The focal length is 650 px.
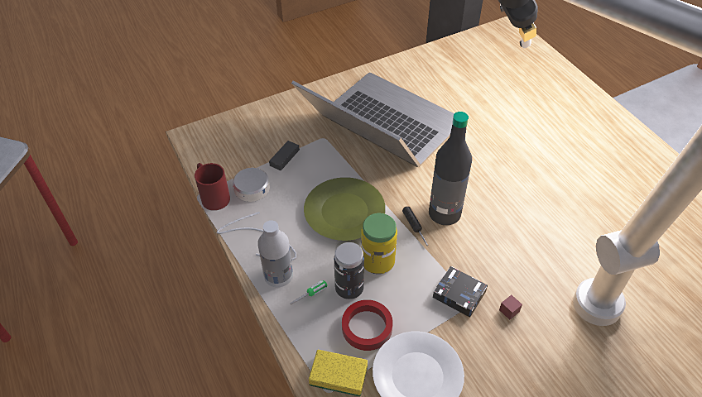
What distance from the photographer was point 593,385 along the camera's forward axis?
4.062ft

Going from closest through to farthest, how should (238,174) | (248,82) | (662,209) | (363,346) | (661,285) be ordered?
(662,209), (363,346), (661,285), (238,174), (248,82)

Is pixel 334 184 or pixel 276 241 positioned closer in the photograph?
pixel 276 241

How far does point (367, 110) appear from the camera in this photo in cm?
172.3

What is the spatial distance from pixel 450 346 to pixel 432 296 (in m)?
0.130

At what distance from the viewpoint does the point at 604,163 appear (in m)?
1.612

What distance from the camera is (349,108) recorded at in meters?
1.727

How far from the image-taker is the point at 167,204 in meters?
2.345

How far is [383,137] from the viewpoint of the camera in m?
1.500

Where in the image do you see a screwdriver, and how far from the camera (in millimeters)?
(413, 221), 1471 millimeters

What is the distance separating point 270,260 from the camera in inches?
51.48

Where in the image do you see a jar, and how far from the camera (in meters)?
(379,243), 1.316 meters

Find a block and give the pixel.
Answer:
[284,155]

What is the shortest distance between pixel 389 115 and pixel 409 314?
0.590m

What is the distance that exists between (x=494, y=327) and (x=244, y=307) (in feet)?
3.224

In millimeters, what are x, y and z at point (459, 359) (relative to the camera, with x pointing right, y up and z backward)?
(209, -310, -1252)

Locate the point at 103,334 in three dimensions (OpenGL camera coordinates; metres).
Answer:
(-0.763, -0.420, -2.009)

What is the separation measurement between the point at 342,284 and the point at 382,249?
0.110 meters

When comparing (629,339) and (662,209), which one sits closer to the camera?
(662,209)

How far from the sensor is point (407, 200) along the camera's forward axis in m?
1.538
